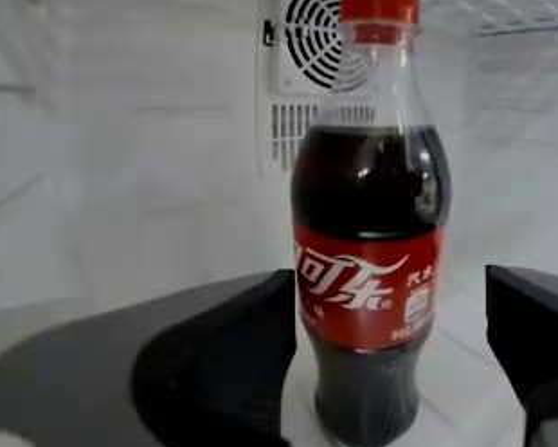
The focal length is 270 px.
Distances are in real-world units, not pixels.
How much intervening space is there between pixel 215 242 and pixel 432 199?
0.519 feet

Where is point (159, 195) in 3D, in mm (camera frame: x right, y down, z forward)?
(-73, -14, 177)

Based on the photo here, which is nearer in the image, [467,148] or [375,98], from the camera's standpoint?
[375,98]

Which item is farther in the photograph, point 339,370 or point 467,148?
point 467,148

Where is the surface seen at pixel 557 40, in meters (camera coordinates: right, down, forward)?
(0.228, -0.148, 0.111)

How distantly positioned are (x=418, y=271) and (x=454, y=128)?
236 mm

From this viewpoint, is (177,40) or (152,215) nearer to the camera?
(177,40)

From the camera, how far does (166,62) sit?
0.473 ft

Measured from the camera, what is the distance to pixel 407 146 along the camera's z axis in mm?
68

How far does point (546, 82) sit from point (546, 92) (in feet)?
0.04

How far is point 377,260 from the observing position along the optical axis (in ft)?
0.25

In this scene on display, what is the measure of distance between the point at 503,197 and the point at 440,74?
0.15 metres

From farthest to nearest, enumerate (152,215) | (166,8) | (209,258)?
1. (209,258)
2. (152,215)
3. (166,8)

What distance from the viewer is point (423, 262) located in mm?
76

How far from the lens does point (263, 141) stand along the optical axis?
0.18 m

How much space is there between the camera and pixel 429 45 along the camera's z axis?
0.598 feet

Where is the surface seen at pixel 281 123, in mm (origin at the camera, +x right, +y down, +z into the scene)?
(-1, -65, 179)

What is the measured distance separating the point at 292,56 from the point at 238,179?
8.7 cm

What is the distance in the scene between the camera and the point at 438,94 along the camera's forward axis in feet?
0.69

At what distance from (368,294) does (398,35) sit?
3.12 inches

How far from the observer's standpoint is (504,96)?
181 mm

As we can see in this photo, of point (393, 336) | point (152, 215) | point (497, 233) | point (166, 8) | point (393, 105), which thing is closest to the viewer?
point (393, 105)

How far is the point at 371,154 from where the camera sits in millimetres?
69
